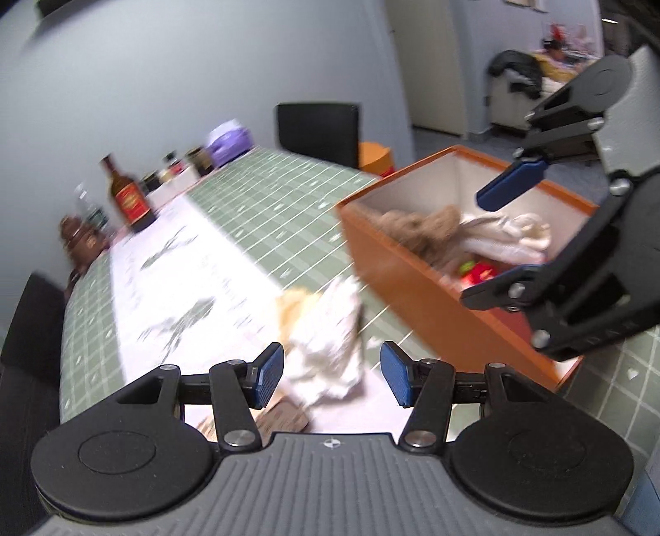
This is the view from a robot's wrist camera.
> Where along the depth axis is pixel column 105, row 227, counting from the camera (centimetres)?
79.6
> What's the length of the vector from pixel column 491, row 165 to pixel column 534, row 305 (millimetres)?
319
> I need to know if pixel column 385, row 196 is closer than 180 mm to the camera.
nope
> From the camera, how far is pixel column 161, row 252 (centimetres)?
63.7
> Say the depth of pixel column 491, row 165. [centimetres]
34.6
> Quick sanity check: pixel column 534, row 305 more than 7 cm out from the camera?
yep
